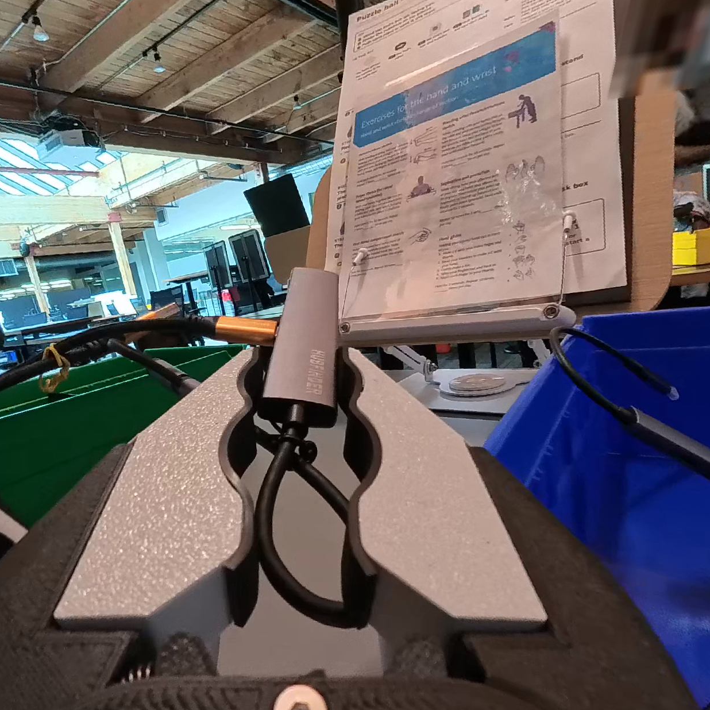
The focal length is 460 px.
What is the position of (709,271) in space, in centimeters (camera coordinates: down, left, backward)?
(-20.5, -93.2, -141.2)

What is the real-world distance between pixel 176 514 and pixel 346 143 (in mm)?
574

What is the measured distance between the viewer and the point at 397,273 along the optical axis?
1.606ft

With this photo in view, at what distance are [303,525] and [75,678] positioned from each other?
26.9cm

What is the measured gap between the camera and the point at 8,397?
0.473 meters

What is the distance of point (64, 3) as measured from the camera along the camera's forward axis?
12.935ft

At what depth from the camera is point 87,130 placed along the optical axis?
15.833 feet

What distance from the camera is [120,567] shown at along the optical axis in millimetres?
62

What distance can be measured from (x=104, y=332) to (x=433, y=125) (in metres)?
0.455

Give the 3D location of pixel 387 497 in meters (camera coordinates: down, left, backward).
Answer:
(0.026, -0.005, -0.081)

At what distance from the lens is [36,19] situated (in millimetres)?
3834

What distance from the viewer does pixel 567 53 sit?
476 mm

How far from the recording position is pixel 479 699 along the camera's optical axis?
50 mm

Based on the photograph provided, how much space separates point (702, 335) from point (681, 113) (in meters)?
1.665

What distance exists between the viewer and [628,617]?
0.215ft

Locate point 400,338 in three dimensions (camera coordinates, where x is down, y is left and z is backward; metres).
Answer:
(-0.011, -0.038, -0.473)
